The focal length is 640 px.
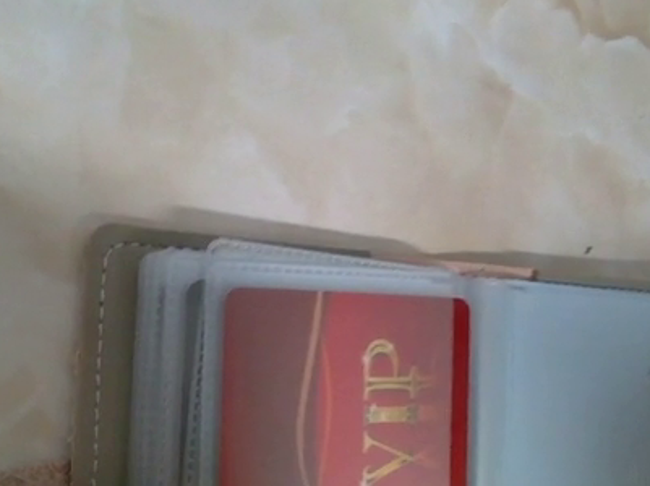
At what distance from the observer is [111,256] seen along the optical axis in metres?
0.113

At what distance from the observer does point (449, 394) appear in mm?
130

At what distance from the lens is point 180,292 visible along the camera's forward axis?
0.369 ft

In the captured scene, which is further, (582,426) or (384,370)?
(582,426)

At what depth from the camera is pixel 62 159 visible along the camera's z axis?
0.364 feet

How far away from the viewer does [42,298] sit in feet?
0.349

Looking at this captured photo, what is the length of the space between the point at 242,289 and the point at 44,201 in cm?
3.8

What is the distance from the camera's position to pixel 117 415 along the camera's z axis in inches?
4.33

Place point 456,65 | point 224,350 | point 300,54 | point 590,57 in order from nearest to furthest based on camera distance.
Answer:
point 224,350, point 300,54, point 456,65, point 590,57

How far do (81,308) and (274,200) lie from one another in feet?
0.145

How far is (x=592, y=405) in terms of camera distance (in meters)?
0.156

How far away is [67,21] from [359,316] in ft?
0.248

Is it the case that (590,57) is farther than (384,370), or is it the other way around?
(590,57)

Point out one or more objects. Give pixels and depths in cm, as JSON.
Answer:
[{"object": "red card", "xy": [384, 409], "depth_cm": 12.2}]

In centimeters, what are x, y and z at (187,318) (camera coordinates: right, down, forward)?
(-2.5, 1.3, 11.2)

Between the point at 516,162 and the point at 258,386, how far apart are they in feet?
0.302

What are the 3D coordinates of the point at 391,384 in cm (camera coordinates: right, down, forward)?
(1.3, 2.7, 12.3)

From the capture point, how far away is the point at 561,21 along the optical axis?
178 millimetres
